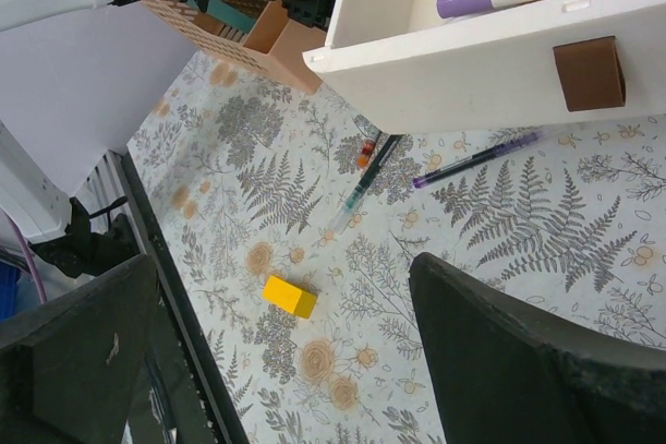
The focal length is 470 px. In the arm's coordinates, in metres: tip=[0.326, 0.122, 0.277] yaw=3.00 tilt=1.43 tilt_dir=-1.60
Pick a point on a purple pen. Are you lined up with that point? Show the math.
Purple pen: pixel (510, 146)
Where the gripper would land if it went straight down: (528, 377)
Offset right in the picture: about 0.032 m, ignoring height (the point only appears left of the landing spot because of the viewpoint)
Offset up in the picture: about 0.182 m
Picture right, in the arm's axes = (cos(yaw), sin(yaw)) = (cos(3.00), sin(3.00)) = (-0.990, 0.141)
Picture up, in the arm's axes = (-sin(yaw), cos(yaw)) = (-0.141, -0.990)
Move = offset right * picture right + offset up * picture up = 0.032 * (-0.990, 0.141) + 0.182 * (-0.141, -0.990) = (-0.057, -0.176) m
Goal = tip + move = (0.326, 0.122) + (-0.057, -0.176) = (0.269, -0.054) m
Distance to move = sqrt((-0.057)^2 + (-0.176)^2) = 0.185 m
Lined up (within 0.02 m)? 0.185 >= 0.02, so no
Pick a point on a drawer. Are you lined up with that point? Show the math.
Drawer: pixel (430, 73)
Where the gripper would land if it went straight down: (528, 377)
Offset right in the picture: about 0.040 m, ignoring height (the point only appears left of the landing spot because of the viewpoint)
Offset up in the picture: about 0.102 m
Picture right, in the arm's axes = (cos(yaw), sin(yaw)) = (cos(3.00), sin(3.00)) = (-0.990, 0.141)
Picture up, in the arm's axes = (-sin(yaw), cos(yaw)) = (-0.141, -0.990)
Move = offset right * picture right + offset up * picture up = 0.040 * (-0.990, 0.141) + 0.102 * (-0.141, -0.990) = (-0.054, -0.095) m
Goal = tip + move = (0.326, 0.122) + (-0.054, -0.095) = (0.272, 0.027) m
Distance to move = sqrt((-0.054)^2 + (-0.095)^2) = 0.109 m
Lined up (within 0.02 m)? 0.109 >= 0.02, so no
